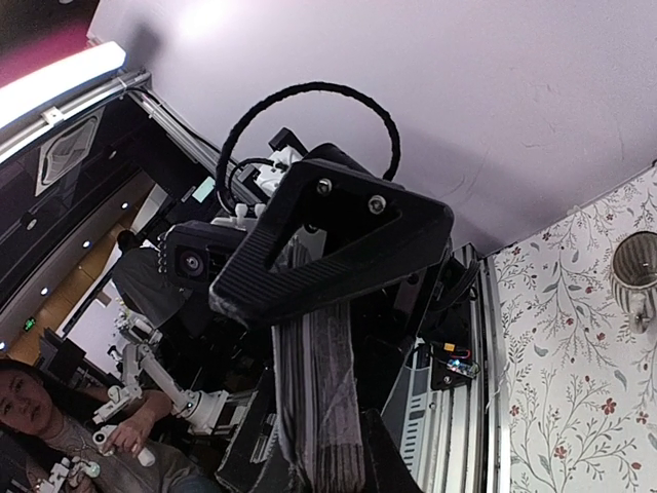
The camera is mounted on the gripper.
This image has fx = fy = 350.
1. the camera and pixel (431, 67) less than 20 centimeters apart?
No.
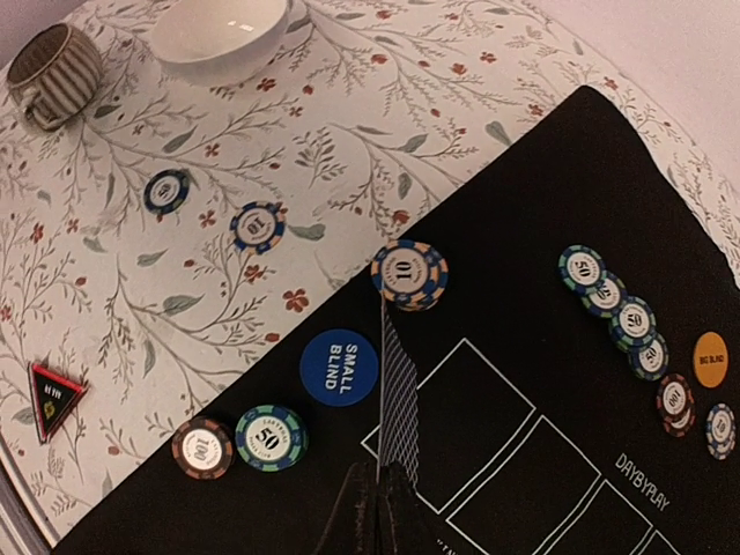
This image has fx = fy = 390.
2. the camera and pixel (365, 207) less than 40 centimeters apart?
Yes.
